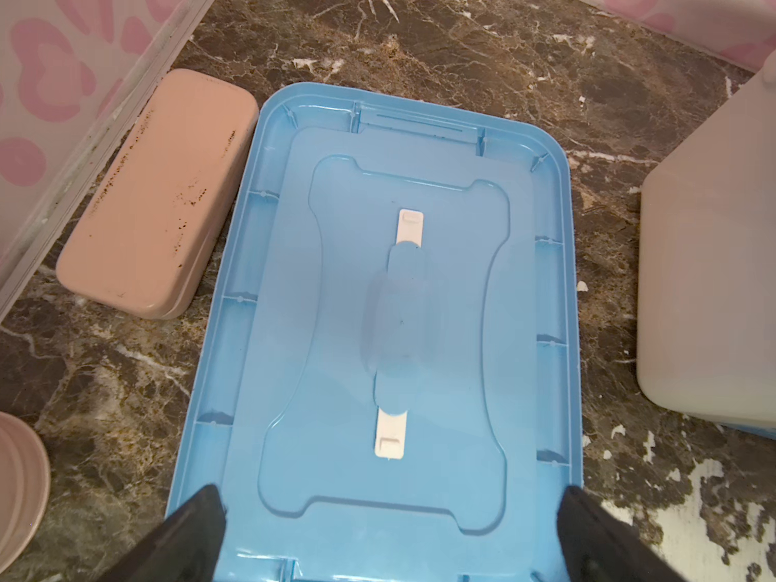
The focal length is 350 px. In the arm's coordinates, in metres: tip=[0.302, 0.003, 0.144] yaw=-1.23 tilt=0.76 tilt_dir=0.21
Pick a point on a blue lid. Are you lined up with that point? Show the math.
Blue lid: pixel (388, 330)
Spot straight below the gripper: (359, 457)
Gap right in the image ≈ 0.019 m
Gap up in the image ≈ 0.077 m
Image right, in the arm's axes = (cos(yaw), sin(yaw)) = (cos(-1.23), sin(-1.23)) = (0.334, -0.942)
Image up, in the arm's axes = (-sin(yaw), cos(yaw)) = (0.942, 0.334)
Move = gap right × image right + gap up × image up = 0.019 × (0.334, -0.942) + 0.077 × (0.942, 0.334) = (0.079, 0.008) m
New position = tip + move = (0.302, 0.003) + (0.079, 0.008) = (0.381, 0.011) m
Distance to move = √(0.079² + 0.008²) = 0.079 m
Lined up (within 0.02 m)? 0.079 ≥ 0.02, so no
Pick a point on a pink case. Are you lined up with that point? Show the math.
Pink case: pixel (157, 197)
Spot straight below the gripper: (359, 457)
Gap right in the image ≈ -0.131 m
Gap up in the image ≈ 0.151 m
Image right, in the arm's axes = (cos(yaw), sin(yaw)) = (cos(-1.23), sin(-1.23)) = (0.334, -0.942)
Image up, in the arm's axes = (-sin(yaw), cos(yaw)) = (0.942, 0.334)
Move = gap right × image right + gap up × image up = -0.131 × (0.334, -0.942) + 0.151 × (0.942, 0.334) = (0.098, 0.174) m
New position = tip + move = (0.302, 0.003) + (0.098, 0.174) = (0.400, 0.177) m
Distance to move = √(0.098² + 0.174²) = 0.200 m
Lined up (within 0.02 m)? 0.200 ≥ 0.02, so no
